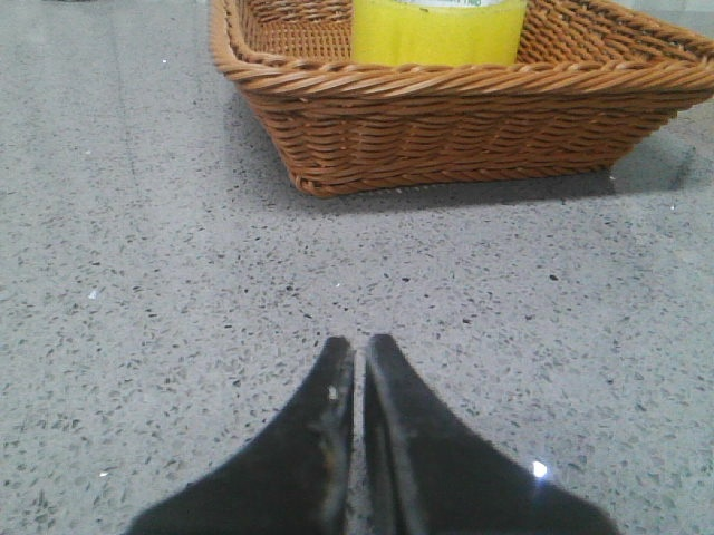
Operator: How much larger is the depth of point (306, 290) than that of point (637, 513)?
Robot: roughly 62 mm
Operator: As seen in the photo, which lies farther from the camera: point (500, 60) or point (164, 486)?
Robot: point (500, 60)
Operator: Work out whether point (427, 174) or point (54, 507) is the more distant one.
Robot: point (427, 174)
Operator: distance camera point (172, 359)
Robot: roughly 172 mm
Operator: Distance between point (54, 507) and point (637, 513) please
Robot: roughly 144 mm
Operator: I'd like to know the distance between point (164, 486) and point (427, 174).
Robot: roughly 167 mm
